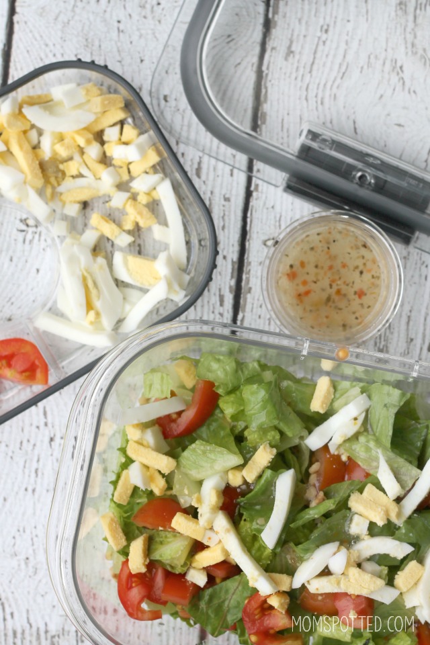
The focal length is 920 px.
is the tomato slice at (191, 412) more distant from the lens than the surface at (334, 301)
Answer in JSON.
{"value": false}
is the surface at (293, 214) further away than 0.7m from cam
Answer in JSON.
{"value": false}
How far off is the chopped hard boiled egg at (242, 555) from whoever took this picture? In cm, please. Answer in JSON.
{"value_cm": 38.5}
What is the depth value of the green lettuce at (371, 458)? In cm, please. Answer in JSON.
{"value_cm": 39.5}
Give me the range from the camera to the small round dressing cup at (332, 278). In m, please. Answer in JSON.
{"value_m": 0.461}
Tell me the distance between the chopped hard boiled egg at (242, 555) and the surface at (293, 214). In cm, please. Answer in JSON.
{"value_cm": 17.3}
